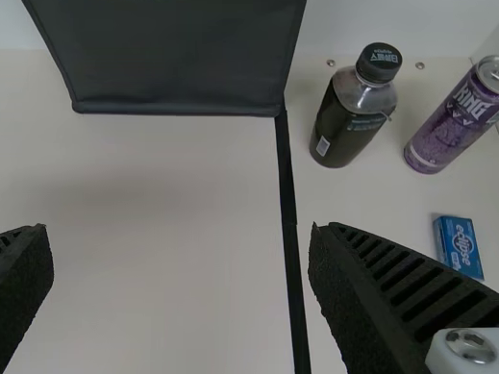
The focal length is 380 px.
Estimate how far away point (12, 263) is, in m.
0.090
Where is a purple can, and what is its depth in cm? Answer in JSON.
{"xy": [459, 119], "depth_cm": 41.5}
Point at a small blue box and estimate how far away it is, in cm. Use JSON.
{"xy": [459, 246], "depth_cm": 44.3}
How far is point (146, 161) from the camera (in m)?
0.509
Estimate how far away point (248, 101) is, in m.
0.526
